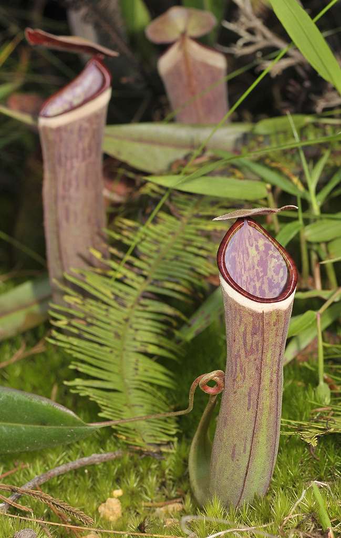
How about the red peristome rim seen at (278, 246), does it exceed 5.5 centimeters across? Answer yes or no. No.
